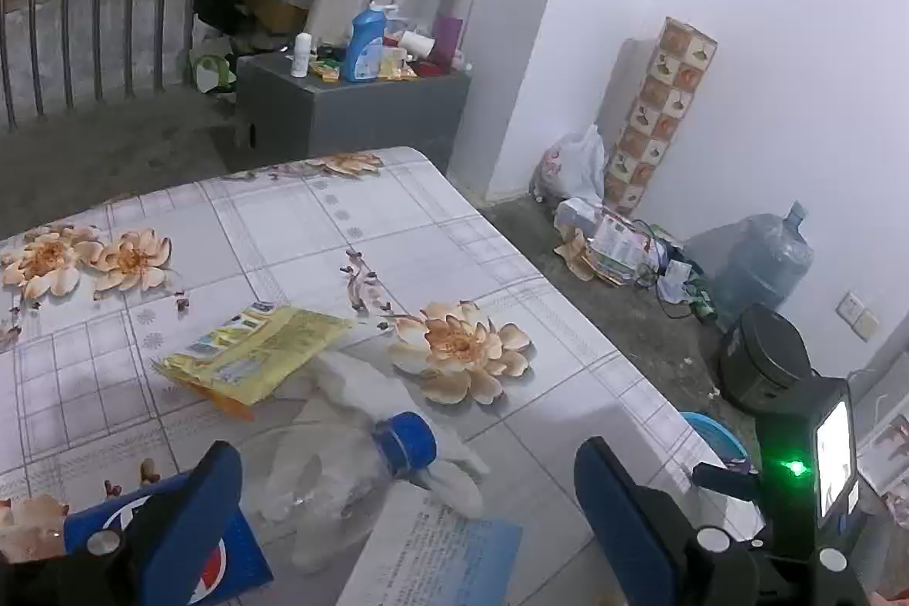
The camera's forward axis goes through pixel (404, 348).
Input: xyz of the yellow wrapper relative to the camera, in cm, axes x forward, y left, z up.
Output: (25.1, 9.3, -2.0)
